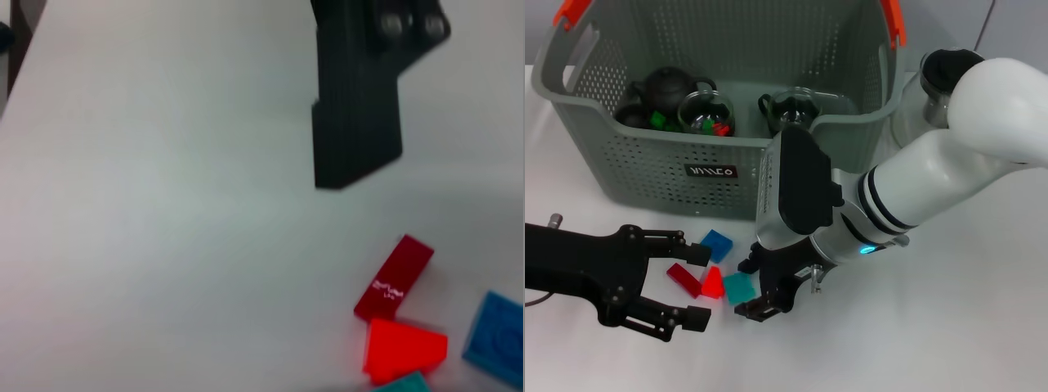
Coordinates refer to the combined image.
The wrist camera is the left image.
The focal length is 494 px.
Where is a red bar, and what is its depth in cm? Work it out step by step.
Position in the image: (394, 276)
Opposite edges: (368, 322), (419, 240)
Span in the image = √((419 − 368)² + (322 − 240)²) = 97 px
Real span ≈ 4.6 cm
Distance = focal length × real span / span in the image = 494 × 4.6 / 97 = 23.4 cm
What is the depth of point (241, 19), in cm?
35.0
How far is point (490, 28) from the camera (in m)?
0.34
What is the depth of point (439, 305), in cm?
22.8
